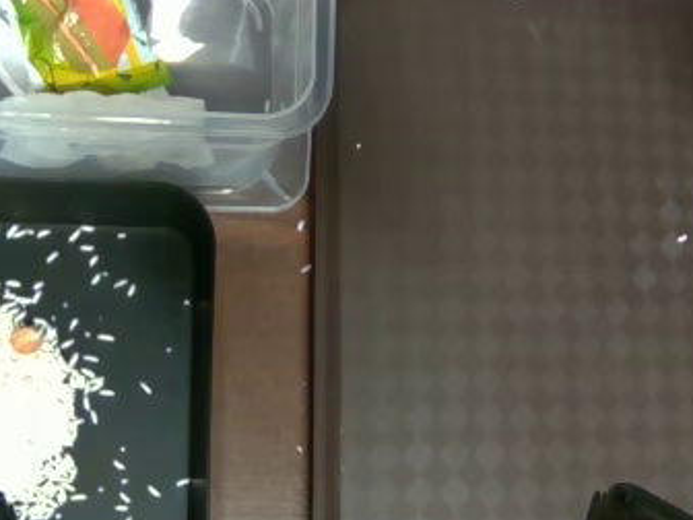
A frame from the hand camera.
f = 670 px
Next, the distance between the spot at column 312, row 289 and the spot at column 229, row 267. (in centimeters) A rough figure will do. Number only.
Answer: 4
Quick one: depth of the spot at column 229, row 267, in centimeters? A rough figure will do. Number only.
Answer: 32
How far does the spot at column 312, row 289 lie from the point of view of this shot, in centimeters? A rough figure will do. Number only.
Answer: 33
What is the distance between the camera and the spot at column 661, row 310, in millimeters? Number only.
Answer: 357
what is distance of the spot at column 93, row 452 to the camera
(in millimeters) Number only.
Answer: 288
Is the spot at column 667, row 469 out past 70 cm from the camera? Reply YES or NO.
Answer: NO.
